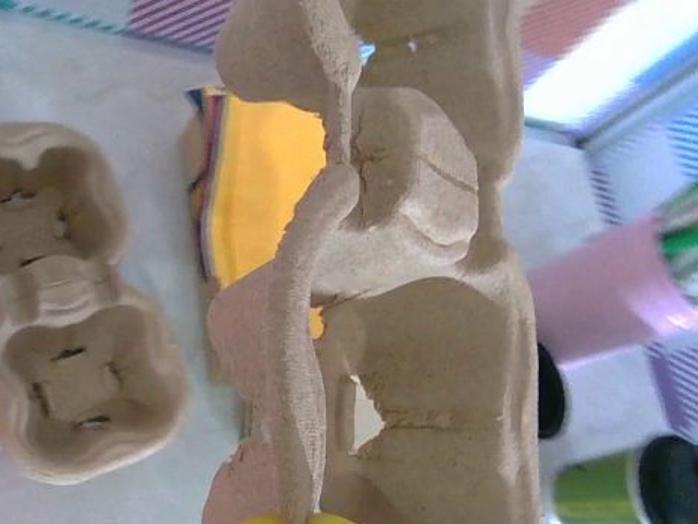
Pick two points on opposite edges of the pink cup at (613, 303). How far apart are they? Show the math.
Real size ~ 9.5 cm
Edge pixels: (591, 241), (629, 344)
Size in pixels = sqrt((629 - 591)**2 + (344 - 241)**2) = 110 px
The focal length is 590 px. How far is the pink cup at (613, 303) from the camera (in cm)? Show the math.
Distance = focal length * real size / size in pixels = 590 * 9.5 / 110 = 51.0 cm
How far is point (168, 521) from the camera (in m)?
0.378
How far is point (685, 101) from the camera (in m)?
0.682
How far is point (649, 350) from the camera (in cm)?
72.5
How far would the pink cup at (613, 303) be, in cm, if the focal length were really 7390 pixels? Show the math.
Distance = focal length * real size / size in pixels = 7390 * 9.5 / 110 = 638.2 cm
